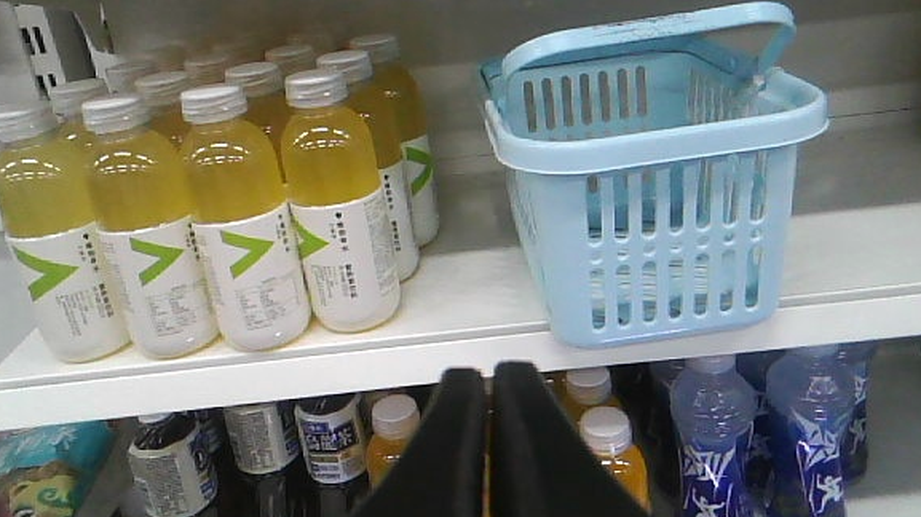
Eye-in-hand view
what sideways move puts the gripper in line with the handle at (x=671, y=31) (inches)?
right: 4.3

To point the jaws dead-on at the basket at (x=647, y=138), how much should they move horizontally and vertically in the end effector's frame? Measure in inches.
right: 3.7; down: 1.7

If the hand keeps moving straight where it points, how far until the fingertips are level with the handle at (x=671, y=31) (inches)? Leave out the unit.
13.5

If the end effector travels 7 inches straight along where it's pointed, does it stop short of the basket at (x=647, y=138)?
Yes

